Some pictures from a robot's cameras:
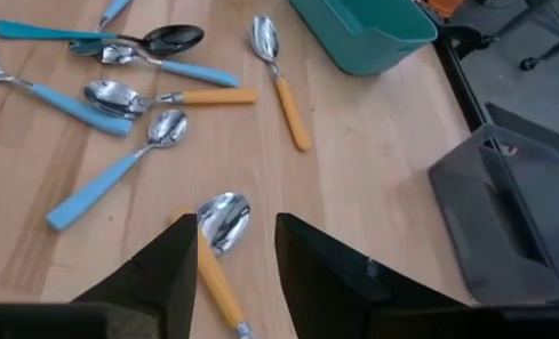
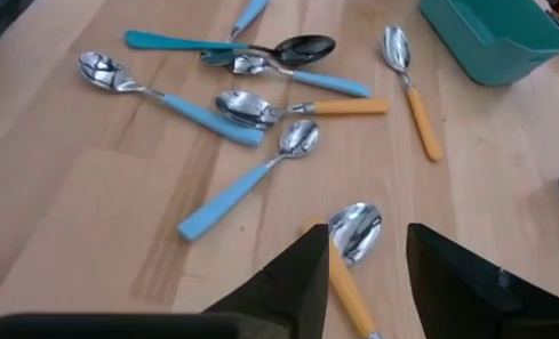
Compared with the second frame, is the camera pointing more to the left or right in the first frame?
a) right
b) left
a
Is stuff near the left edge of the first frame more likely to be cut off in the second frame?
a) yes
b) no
b
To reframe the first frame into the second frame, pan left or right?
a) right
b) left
b
